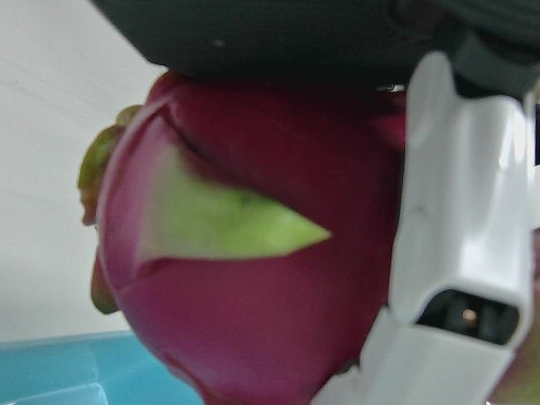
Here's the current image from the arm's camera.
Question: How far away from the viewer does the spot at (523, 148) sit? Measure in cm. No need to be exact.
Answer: 7 cm from the camera.

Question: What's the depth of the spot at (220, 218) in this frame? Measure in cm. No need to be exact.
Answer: Maybe 9 cm.

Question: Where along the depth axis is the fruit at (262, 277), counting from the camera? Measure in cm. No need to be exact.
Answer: I'd say 9 cm.

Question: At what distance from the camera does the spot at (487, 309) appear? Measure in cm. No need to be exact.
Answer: About 7 cm.

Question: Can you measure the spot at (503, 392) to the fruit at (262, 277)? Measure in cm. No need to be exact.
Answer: Estimated: 5 cm.

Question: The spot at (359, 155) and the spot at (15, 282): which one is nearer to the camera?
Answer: The spot at (359, 155), it seems.

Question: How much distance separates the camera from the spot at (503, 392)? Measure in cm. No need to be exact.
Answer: Somewhere near 9 cm.

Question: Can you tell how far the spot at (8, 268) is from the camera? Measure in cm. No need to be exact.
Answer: The camera is 36 cm from the spot at (8, 268).

